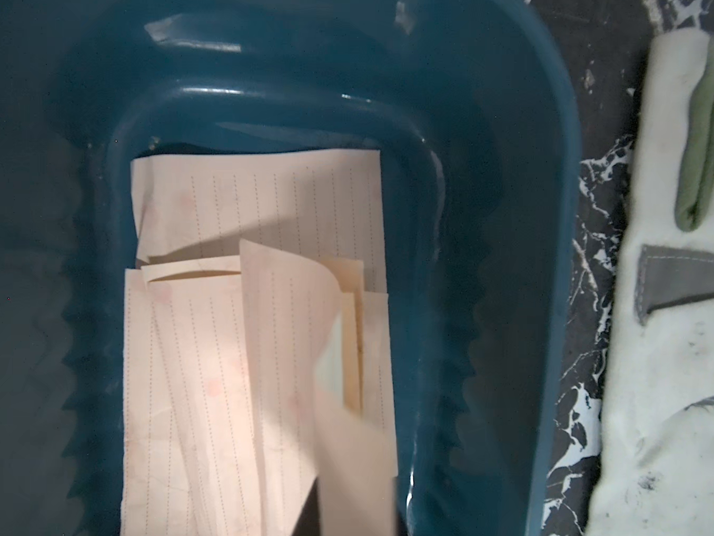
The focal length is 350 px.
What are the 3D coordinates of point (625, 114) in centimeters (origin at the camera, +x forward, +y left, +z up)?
(18.0, -13.2, 6.9)

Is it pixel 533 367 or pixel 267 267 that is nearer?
pixel 533 367

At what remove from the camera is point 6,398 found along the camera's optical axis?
3.89 inches

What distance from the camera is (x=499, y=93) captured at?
0.111 metres

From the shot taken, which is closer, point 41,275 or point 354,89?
point 41,275

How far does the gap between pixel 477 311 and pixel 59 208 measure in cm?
14.9

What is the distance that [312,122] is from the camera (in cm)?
14.7

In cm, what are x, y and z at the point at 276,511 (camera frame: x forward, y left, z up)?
(14.2, 3.4, -9.6)

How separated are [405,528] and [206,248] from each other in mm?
111

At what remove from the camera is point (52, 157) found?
0.354 ft

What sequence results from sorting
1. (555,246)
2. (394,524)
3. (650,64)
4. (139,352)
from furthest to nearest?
(650,64) → (139,352) → (555,246) → (394,524)

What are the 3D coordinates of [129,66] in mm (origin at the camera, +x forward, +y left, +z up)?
(120, 75, 62)

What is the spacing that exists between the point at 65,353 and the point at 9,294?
29 mm

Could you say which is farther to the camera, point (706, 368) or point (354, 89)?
point (706, 368)

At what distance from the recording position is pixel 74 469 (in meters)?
0.123

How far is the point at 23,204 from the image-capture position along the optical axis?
0.101m

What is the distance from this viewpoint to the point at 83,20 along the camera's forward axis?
97 mm

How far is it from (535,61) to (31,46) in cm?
13.2

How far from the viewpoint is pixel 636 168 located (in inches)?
6.96

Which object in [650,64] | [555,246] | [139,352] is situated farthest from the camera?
[650,64]

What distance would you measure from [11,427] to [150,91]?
0.367ft

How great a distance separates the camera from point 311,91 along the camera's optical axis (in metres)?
0.139

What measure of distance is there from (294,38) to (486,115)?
66 mm
